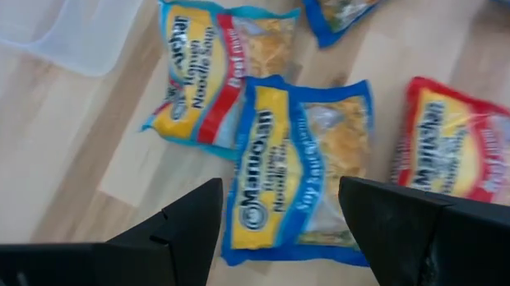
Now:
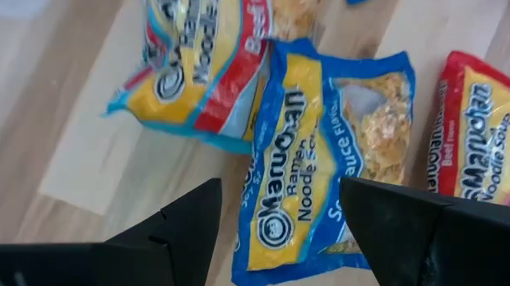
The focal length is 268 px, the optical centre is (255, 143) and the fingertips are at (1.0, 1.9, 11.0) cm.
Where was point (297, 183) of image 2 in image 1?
[271, 181]
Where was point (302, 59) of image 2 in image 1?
[270, 89]
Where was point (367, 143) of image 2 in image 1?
[329, 151]
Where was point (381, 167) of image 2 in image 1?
[342, 169]
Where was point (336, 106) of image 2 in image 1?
[304, 123]
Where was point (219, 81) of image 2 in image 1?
[210, 107]
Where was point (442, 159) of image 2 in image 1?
[402, 163]
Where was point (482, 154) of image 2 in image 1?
[433, 158]
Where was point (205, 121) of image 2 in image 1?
[202, 135]
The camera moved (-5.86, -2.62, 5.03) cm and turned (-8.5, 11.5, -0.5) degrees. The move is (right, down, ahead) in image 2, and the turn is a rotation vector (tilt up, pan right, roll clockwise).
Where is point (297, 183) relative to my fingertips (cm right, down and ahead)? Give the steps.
Match in image 1: (271, 181)
Lens distortion: small
With the camera's turn undone = (271, 181) rotated by (8.5, -11.5, 0.5) degrees = (217, 141)
Disparity in x = 217 - 297 = -80 px
Pixels from centre = 217 - 255 = -38 px
Depth = (focal length · move right - pixels from centre · move ahead) / disparity = (268 · (-5.86) - (-38) · 5.03) / (-80) = (-1570.48 - (-191.14)) / (-80) = -1379.34 / (-80) = 17.2 cm
Right of the camera = (x - centre x) · depth / focal length = (297 - 255) · 17.2 / 268 = 2.7 cm
Down from the camera = (y - centre y) · depth / focal length = (183 - 143) · 17.2 / 268 = 2.6 cm
Offset = (right, down, depth) - fingertips = (2.7, 2.6, 17.2) - (1.0, 1.9, 11.0) = (1.7, 0.7, 6.2) cm
Between the fingers? no
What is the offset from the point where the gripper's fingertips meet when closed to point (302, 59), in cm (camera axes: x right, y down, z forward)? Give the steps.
Match in image 1: (270, 89)
Lens distortion: small
With the camera's turn undone = (270, 89) rotated by (8.5, -11.5, 0.5) degrees = (216, 45)
Disparity in x = 216 - 302 = -86 px
Pixels from centre = 216 - 255 = -39 px
Depth = (focal length · move right - pixels from centre · move ahead) / disparity = (268 · (-5.86) - (-39) · 5.03) / (-86) = (-1570.48 - (-196.17)) / (-86) = -1374.31 / (-86) = 16.0 cm
Right of the camera = (x - centre x) · depth / focal length = (302 - 255) · 16.0 / 268 = 2.8 cm
Down from the camera = (y - centre y) · depth / focal length = (59 - 143) · 16.0 / 268 = -5.0 cm
Offset = (right, down, depth) - fingertips = (2.8, -5.0, 16.0) - (1.0, 1.9, 11.0) = (1.8, -6.9, 5.0) cm
Between the fingers? no
